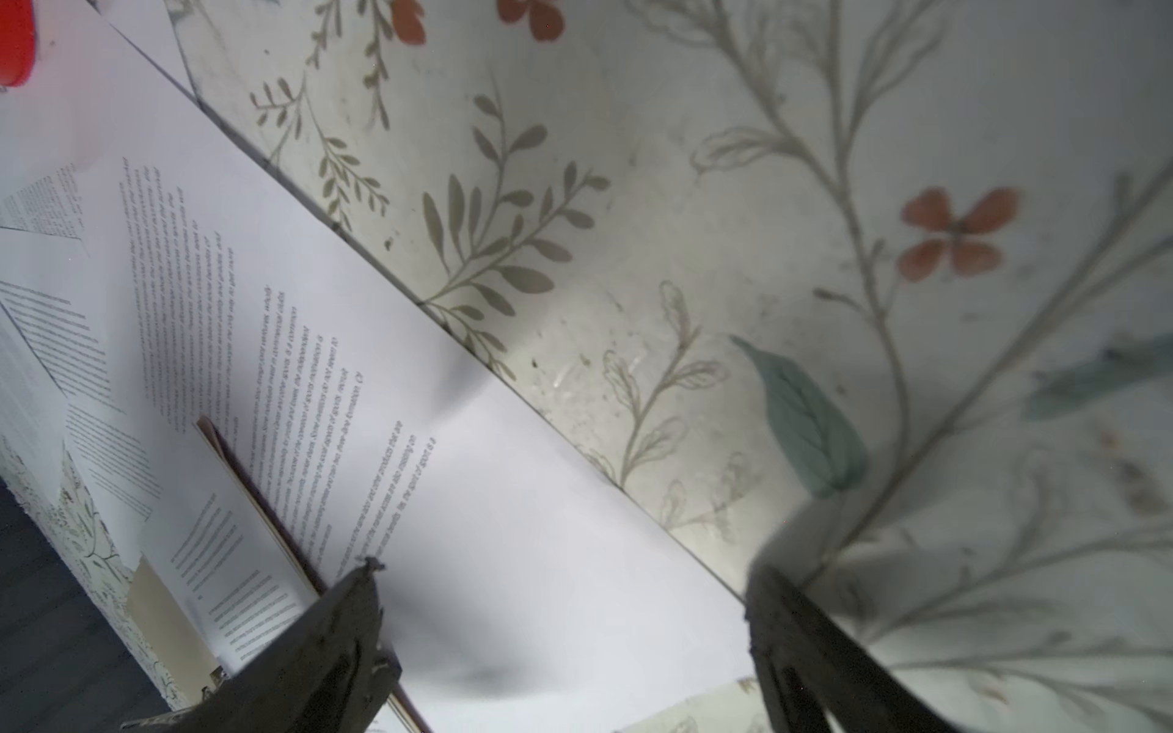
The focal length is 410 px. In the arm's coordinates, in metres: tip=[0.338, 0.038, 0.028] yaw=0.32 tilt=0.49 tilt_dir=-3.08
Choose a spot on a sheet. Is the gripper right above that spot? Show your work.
Sheet: pixel (559, 622)
Going straight down, the gripper lands at: (595, 533)
Offset right in the image ~ -0.012 m
Offset up in the image ~ -0.038 m
Image right, in the arm's axes = (cos(yaw), sin(yaw)) = (cos(0.32), sin(0.32)) = (0.949, 0.315)
Image up, in the arm's axes = (-sin(yaw), cos(yaw)) = (-0.315, 0.949)
Move = offset right * image right + offset up * image up = -0.012 * (0.949, 0.315) + (-0.038) * (-0.315, 0.949) = (0.001, -0.040) m
Goal = tip + move = (0.338, 0.038) + (0.001, -0.040) = (0.339, -0.002) m
Length of the move = sqrt(0.001**2 + (-0.040)**2) = 0.040 m
Lined up (within 0.02 m)? 0.040 >= 0.02, so no
